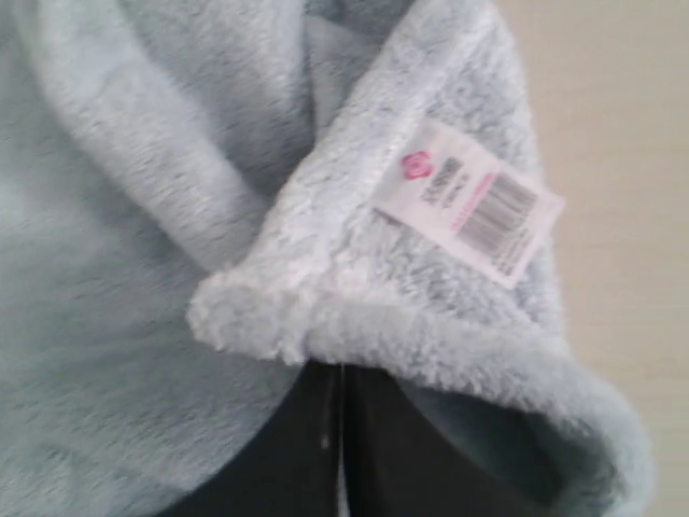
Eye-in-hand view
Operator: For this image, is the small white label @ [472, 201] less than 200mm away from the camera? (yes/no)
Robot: yes
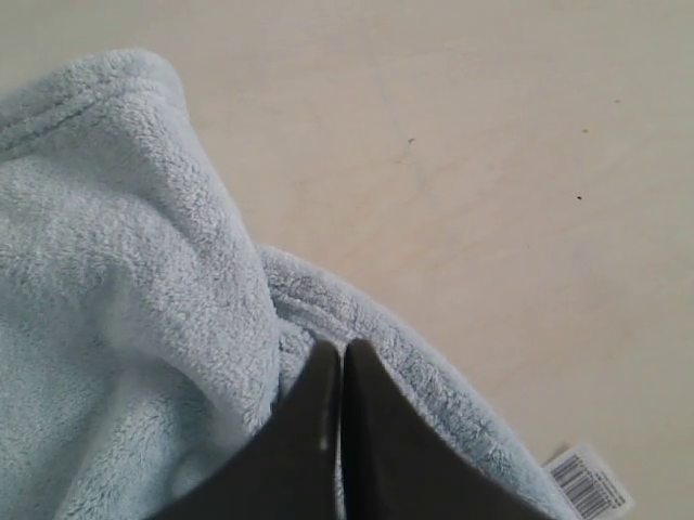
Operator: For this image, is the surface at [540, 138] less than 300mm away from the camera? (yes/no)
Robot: yes
